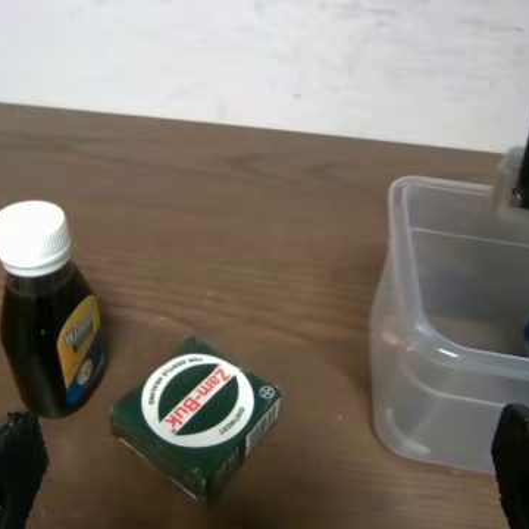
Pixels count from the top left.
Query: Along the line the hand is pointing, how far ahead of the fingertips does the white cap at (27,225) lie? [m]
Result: 0.117 metres
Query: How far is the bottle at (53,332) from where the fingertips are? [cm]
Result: 15.5 centimetres
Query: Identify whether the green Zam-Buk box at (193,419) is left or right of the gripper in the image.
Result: left
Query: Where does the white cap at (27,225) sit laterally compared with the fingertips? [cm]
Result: left by 9.7 centimetres
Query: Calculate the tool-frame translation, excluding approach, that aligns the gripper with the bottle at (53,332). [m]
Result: left by 0.093 metres, then down by 0.052 metres
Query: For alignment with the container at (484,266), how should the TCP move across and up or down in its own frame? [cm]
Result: right by 15.1 centimetres, then down by 6.8 centimetres
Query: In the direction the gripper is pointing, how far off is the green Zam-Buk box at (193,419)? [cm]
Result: 10.3 centimetres
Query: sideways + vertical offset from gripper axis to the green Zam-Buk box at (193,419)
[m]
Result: left by 0.031 metres, then down by 0.096 metres
